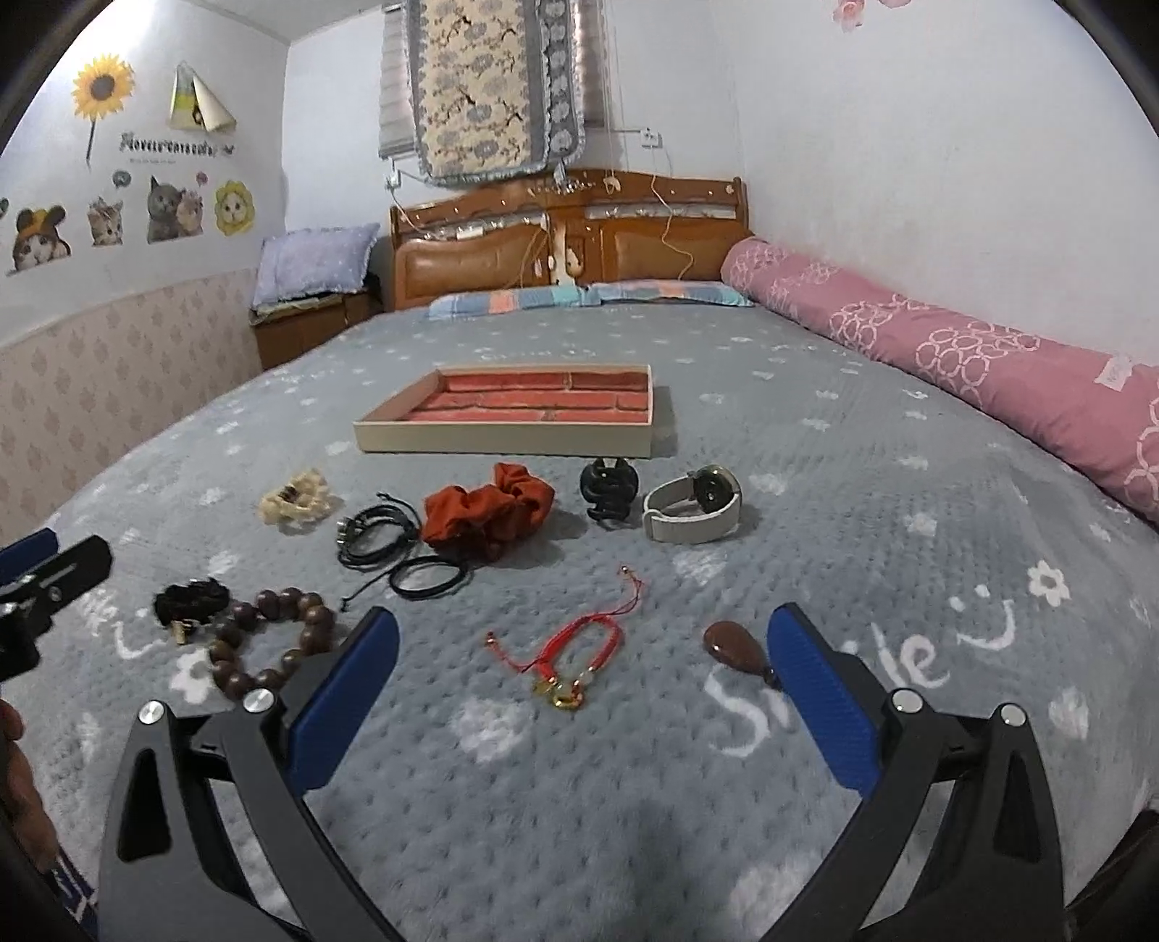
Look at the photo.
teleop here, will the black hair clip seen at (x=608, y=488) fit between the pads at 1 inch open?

no

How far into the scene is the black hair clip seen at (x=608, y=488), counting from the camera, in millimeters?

roughly 327 millimeters

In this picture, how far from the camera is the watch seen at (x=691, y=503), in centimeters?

roughly 35.4 centimeters

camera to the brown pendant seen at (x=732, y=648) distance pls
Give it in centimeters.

roughly 20.3 centimeters

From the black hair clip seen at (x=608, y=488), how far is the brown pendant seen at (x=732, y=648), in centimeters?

roughly 15.6 centimeters

